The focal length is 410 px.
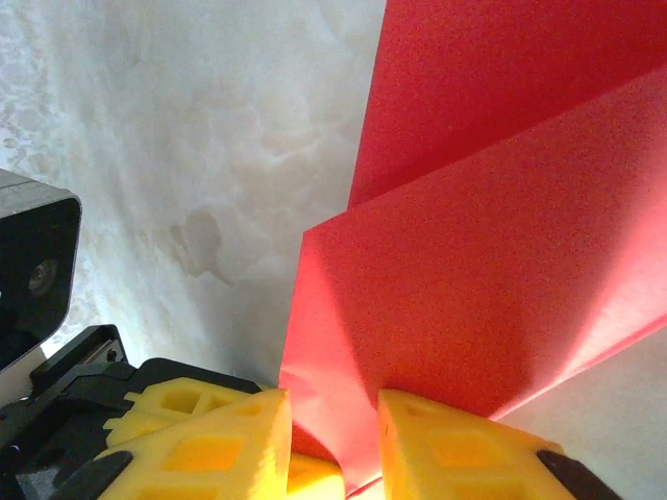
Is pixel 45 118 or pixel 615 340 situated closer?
pixel 615 340

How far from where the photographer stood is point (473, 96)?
0.06 m

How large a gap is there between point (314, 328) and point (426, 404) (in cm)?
2.9

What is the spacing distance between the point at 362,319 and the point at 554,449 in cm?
3.9

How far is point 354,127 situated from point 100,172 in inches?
7.05

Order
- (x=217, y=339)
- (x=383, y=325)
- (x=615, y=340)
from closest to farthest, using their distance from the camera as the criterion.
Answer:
(x=615, y=340)
(x=383, y=325)
(x=217, y=339)

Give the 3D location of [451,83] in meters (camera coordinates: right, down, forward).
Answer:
(0.018, -0.026, 0.063)

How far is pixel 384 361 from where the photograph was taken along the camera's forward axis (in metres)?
0.08

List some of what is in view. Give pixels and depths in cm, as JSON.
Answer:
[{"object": "sheet", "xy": [469, 260], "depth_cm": 6.6}]

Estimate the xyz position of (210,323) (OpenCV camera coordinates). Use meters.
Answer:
(-0.049, 0.028, 0.164)

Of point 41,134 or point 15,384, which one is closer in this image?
point 15,384

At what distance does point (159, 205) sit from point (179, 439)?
0.411 feet

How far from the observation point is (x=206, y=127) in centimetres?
13.4

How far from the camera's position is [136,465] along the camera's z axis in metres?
0.06

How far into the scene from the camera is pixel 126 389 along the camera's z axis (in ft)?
0.39

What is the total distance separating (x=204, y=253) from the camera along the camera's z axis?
154 millimetres

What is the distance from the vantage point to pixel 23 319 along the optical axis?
0.330 feet

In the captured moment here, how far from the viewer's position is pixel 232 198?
0.13 meters
